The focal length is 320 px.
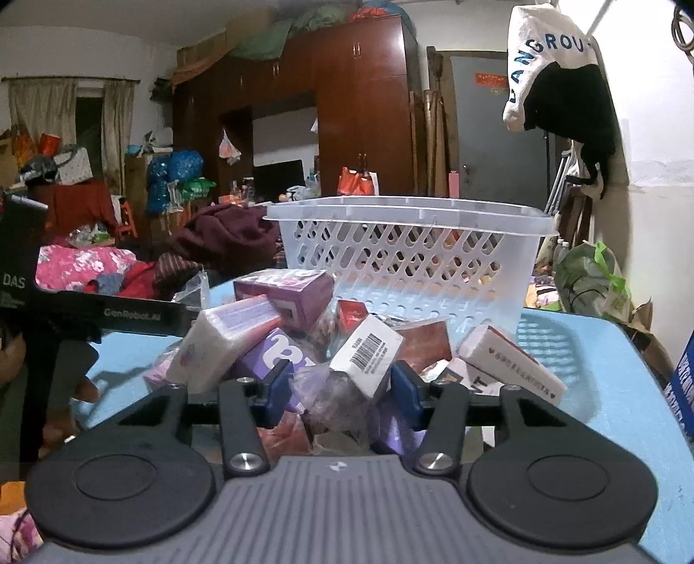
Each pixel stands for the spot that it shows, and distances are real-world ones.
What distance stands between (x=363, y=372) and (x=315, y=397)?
0.070 ft

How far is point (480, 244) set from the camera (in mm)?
238

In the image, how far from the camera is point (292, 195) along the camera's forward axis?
2.80 meters

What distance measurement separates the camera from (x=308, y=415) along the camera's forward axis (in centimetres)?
14.4

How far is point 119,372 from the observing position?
0.26 m

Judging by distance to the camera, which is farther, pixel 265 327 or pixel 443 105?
pixel 443 105

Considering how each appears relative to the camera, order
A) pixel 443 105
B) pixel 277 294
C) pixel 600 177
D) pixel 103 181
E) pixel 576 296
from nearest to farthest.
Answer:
pixel 277 294
pixel 576 296
pixel 600 177
pixel 443 105
pixel 103 181

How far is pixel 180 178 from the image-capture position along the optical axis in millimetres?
2741

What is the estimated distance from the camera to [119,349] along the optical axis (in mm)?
295

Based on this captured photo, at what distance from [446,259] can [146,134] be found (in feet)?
12.73

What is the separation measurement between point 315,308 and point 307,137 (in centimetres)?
315.4

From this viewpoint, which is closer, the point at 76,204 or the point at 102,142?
the point at 76,204

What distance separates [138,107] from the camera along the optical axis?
2.80 metres

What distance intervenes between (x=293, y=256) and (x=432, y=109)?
2.67 metres

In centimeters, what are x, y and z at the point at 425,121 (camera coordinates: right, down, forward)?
(67.6, -140.9, 240.1)

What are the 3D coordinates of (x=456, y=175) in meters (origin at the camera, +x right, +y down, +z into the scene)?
(0.921, -0.936, 2.445)

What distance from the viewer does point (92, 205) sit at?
2.25 m
